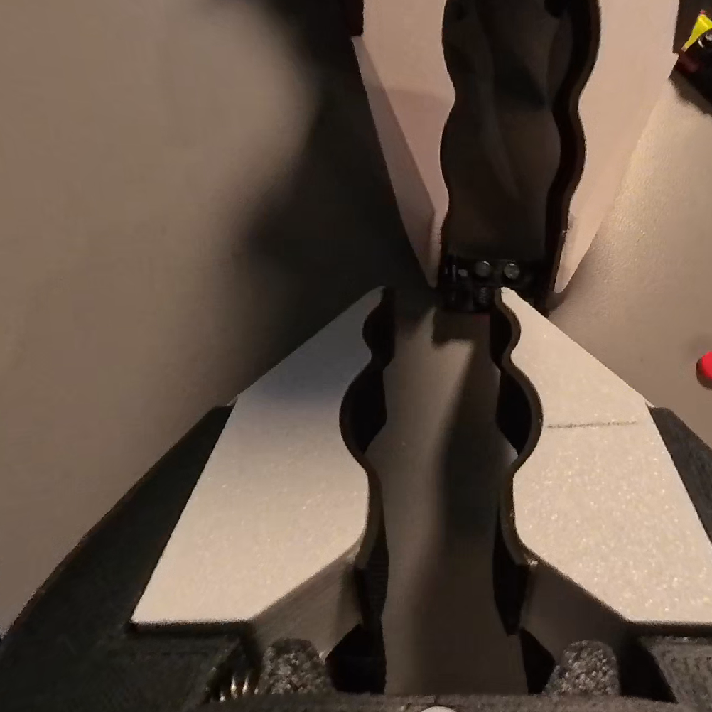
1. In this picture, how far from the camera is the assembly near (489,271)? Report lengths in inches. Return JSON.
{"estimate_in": 6.1}
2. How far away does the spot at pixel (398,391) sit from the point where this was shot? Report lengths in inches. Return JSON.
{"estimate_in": 6.1}
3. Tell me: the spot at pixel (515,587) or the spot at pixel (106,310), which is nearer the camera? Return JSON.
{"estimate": "spot at pixel (515,587)"}
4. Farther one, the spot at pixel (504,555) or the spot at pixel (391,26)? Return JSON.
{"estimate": "spot at pixel (391,26)"}
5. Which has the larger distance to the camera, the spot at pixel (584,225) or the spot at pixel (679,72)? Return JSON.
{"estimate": "spot at pixel (679,72)"}
